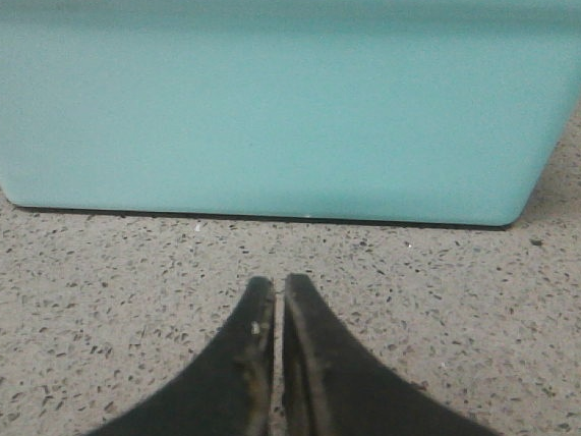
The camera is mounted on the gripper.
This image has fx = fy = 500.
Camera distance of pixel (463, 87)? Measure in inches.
Maybe 6.8 inches.
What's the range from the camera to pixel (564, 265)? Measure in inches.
8.1 inches or so.
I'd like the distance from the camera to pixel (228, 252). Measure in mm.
That's 206 millimetres.
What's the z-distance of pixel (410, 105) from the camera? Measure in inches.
Maybe 7.0 inches.
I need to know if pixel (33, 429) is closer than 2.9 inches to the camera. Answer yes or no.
no
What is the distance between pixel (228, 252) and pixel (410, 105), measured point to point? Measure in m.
Approximately 0.091 metres.
